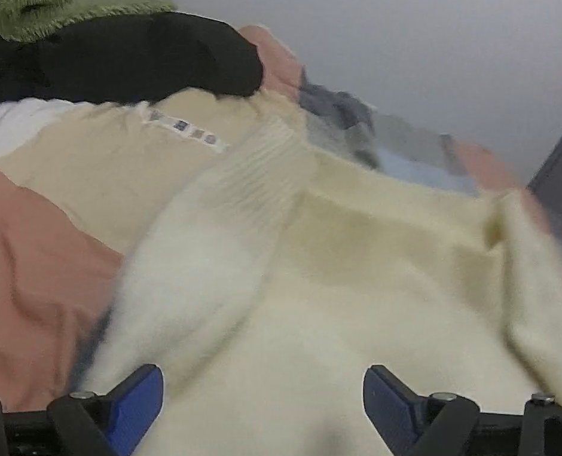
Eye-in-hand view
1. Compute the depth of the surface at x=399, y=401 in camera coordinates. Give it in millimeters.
113 mm
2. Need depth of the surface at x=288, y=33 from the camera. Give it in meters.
1.60 m
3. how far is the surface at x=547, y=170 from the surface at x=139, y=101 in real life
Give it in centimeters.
192 cm
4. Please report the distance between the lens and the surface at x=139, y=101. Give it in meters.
0.47 m
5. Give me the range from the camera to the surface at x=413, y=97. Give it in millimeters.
1710 mm
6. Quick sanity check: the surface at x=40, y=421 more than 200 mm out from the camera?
No
